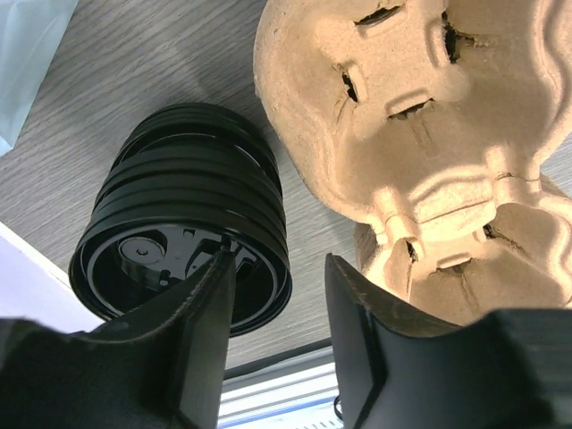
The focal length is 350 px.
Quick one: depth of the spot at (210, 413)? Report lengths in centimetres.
9.8 centimeters

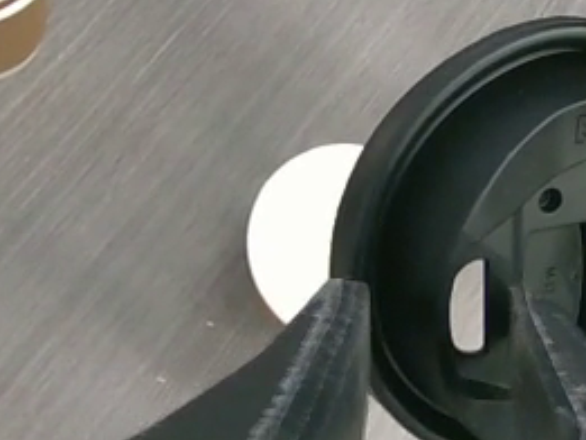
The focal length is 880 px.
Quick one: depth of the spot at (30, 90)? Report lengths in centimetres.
46.6 centimeters

